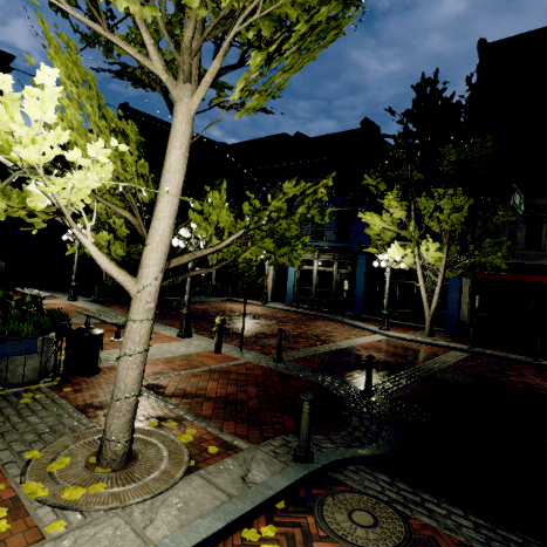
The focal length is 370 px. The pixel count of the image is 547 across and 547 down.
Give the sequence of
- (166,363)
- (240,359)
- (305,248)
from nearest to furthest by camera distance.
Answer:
(305,248) → (166,363) → (240,359)

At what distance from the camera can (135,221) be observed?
14.9ft

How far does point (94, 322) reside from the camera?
13.0 m

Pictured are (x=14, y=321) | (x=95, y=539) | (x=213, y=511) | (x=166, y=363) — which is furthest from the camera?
(x=166, y=363)

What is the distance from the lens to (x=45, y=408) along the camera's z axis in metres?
5.86

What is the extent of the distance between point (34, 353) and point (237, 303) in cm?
1764

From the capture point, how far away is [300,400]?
25.0 feet

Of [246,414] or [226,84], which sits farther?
[246,414]

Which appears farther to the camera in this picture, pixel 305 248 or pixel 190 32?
pixel 305 248

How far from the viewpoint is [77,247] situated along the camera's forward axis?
57.1 ft

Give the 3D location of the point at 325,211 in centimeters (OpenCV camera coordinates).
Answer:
(73, -89, 531)

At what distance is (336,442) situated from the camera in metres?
5.86

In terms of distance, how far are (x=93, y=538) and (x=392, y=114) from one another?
59.0ft

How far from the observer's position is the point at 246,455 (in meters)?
5.08

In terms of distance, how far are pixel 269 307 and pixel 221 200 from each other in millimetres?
17313

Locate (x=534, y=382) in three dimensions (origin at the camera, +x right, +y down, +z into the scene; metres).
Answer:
(7.32, 3.03, 10.95)

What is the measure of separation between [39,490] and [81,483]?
0.39 meters

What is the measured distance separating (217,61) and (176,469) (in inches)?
180

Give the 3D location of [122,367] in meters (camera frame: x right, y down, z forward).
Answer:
(-1.74, 1.07, 4.33)

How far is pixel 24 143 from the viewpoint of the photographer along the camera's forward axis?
2.62 metres

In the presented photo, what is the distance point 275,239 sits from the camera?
5.14m

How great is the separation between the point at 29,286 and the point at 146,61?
2279 cm

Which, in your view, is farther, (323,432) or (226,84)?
(323,432)
